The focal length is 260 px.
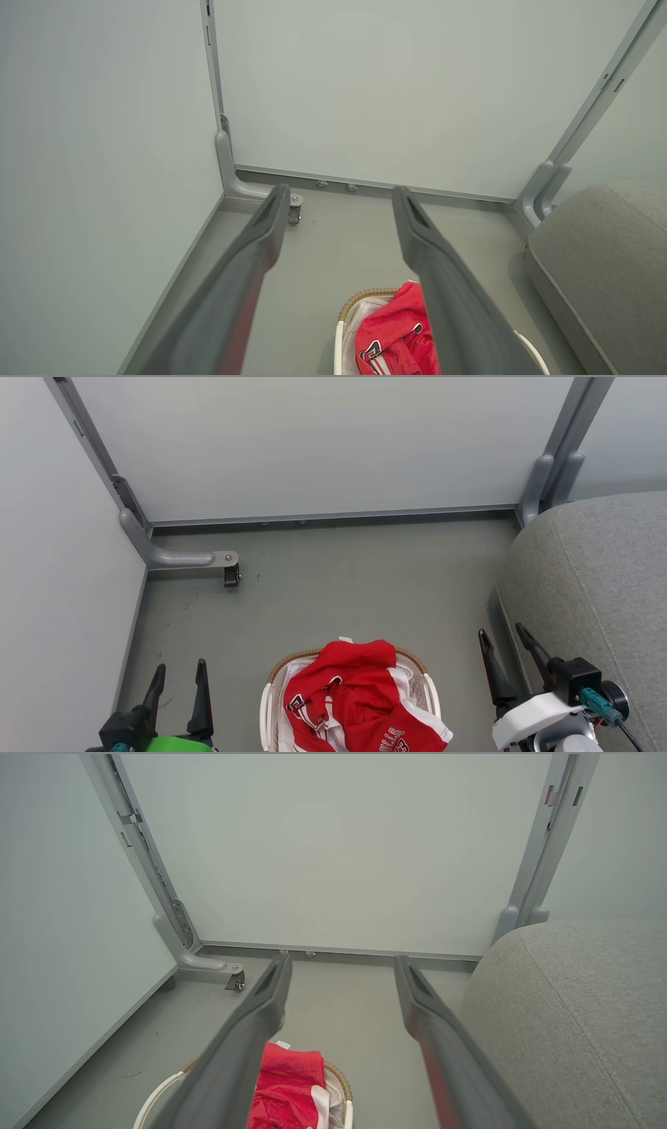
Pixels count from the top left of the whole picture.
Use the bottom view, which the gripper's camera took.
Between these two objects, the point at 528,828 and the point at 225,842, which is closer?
the point at 528,828

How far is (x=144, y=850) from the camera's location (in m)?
0.667

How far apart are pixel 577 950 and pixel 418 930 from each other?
1.330ft

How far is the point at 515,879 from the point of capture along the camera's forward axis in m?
0.579

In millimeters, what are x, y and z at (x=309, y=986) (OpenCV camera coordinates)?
(-75, 139, 770)

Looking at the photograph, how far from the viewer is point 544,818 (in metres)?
0.504

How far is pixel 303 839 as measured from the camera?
24.51 inches

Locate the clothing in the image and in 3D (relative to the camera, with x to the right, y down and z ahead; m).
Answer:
(290, 1086), at (-0.069, 0.232, 0.399)

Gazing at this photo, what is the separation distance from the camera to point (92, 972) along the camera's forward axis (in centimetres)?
54.0

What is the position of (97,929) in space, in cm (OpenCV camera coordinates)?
(-52.6, -2.5, 54.5)

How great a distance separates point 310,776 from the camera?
54.4cm

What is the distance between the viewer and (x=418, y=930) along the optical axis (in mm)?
701

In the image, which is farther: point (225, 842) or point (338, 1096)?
point (225, 842)

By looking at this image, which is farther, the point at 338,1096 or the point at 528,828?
the point at 528,828

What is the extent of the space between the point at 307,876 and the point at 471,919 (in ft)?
1.450

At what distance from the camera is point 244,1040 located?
6.9 centimetres

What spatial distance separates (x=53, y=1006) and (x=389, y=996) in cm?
75.0

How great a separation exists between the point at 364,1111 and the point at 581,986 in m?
0.410
